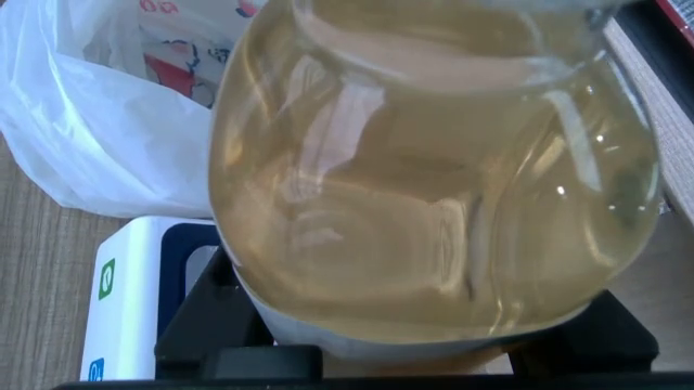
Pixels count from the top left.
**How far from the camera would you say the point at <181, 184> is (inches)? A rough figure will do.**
approx. 7 inches

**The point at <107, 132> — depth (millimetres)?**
approx. 151 millimetres

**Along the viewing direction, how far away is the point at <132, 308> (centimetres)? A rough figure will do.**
approx. 15 centimetres

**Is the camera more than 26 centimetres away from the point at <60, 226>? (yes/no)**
no

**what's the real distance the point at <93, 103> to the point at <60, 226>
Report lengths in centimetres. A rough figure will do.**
approx. 8 centimetres

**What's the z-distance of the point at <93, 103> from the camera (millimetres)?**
approx. 148 millimetres

